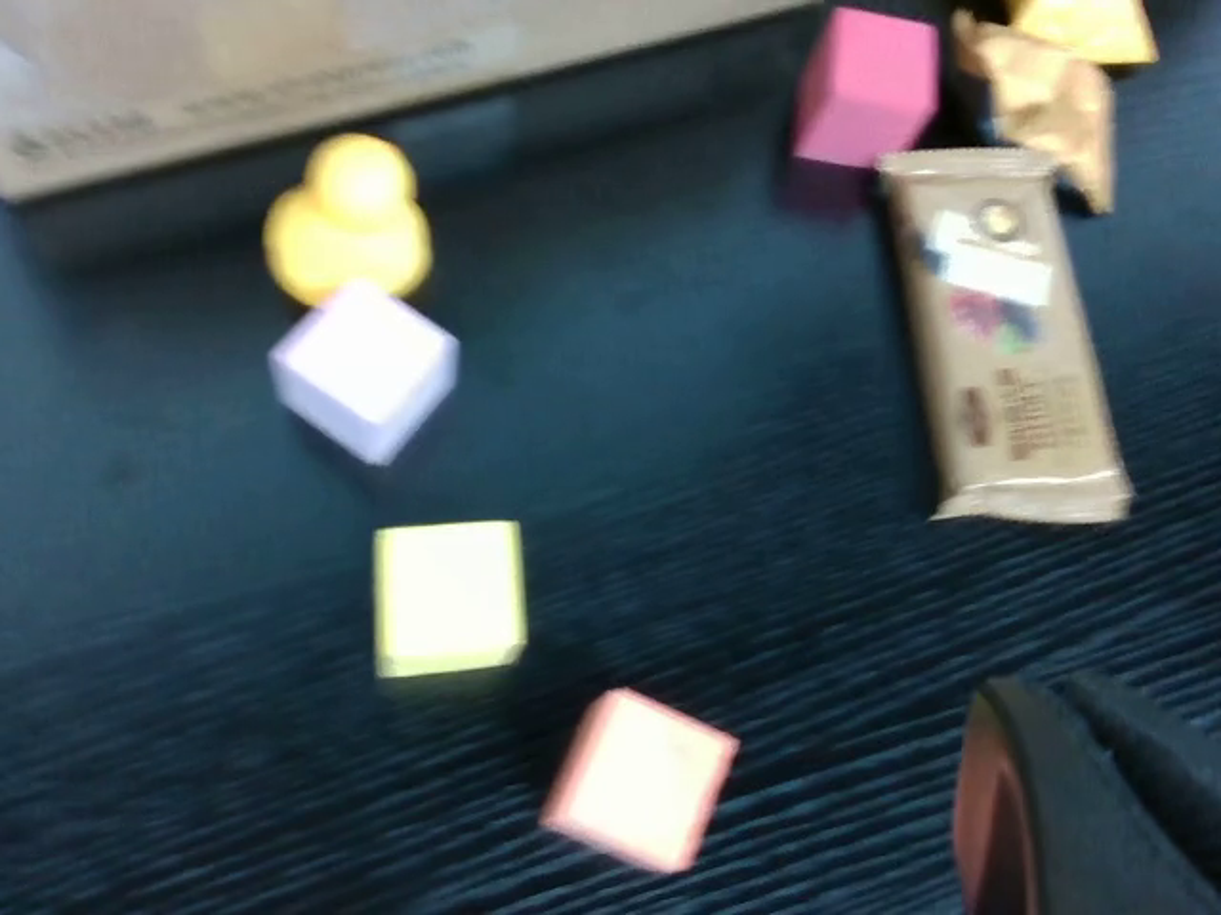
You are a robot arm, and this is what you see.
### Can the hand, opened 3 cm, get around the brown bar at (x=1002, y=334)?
no

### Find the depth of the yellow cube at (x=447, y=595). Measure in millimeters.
320 mm or so.

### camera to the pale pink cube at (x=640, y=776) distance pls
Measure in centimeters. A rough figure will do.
31 cm.

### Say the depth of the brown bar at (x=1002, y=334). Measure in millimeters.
That's 393 mm.

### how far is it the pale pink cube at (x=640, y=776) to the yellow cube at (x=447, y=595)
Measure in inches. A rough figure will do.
Straight line: 3 in.

